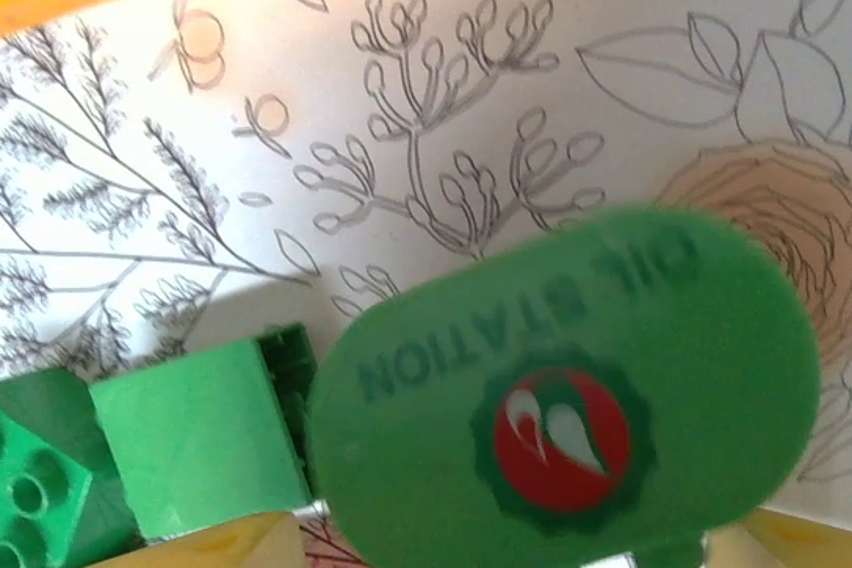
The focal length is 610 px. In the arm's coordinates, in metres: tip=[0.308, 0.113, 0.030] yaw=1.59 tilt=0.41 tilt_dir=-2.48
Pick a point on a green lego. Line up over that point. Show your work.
Green lego: pixel (63, 517)
Spot straight below the gripper: (530, 487)
Offset right in the image: about -0.085 m
Offset up in the image: about -0.005 m
Image right, in the arm's axes = (cos(yaw), sin(yaw)) = (cos(1.59), sin(1.59)) = (-0.019, 1.000)
Image up, in the arm's axes = (-sin(yaw), cos(yaw)) = (-1.000, -0.019)
Move = offset right * image right + offset up * image up = -0.085 * (-0.019, 1.000) + (-0.005) * (-1.000, -0.019) = (0.007, -0.085) m
Goal = tip + move = (0.308, 0.113) + (0.007, -0.085) = (0.315, 0.028) m
Distance to move = sqrt(0.007^2 + (-0.085)^2) = 0.085 m
Lined up before the move (within 0.02 m)? 0.085 >= 0.02, so no
